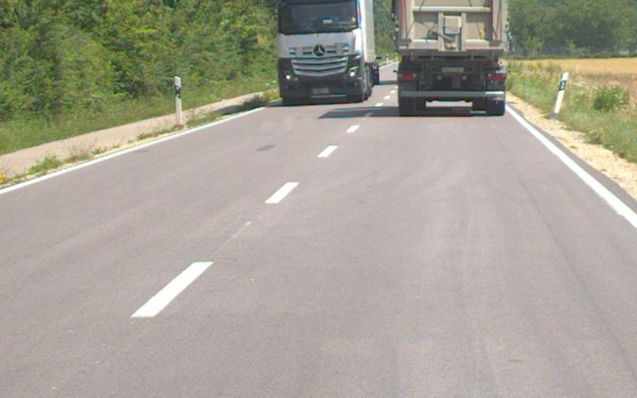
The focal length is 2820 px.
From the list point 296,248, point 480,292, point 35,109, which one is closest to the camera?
point 480,292

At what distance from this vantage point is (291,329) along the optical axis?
15.3 metres

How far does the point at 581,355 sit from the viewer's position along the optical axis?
45.9 feet

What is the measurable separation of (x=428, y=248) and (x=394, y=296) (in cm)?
393

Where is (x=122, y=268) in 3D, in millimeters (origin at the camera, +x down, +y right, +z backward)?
(474, -1359, -19697)

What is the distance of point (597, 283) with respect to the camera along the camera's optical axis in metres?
18.2

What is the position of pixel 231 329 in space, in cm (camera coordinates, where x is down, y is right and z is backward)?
(69, -46, -1520)

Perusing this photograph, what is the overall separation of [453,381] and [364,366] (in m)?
0.66

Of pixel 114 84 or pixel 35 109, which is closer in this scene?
pixel 35 109

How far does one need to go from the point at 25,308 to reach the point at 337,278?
2527 mm

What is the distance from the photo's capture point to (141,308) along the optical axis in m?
16.7

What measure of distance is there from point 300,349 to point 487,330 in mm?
1310

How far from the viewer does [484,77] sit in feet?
207

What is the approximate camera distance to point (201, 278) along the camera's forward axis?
18487mm

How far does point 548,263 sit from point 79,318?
479 cm

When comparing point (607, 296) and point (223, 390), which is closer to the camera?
point (223, 390)

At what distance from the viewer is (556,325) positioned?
15454mm

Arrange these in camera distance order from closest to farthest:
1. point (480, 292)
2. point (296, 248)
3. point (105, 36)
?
point (480, 292) → point (296, 248) → point (105, 36)

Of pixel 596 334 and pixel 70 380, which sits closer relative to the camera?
pixel 70 380

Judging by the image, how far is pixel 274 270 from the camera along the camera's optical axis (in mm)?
19291

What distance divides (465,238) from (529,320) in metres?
6.42

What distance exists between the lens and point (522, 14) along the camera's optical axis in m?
62.1

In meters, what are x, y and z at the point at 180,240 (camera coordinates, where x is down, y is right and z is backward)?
(0.32, -1.09, -22.43)
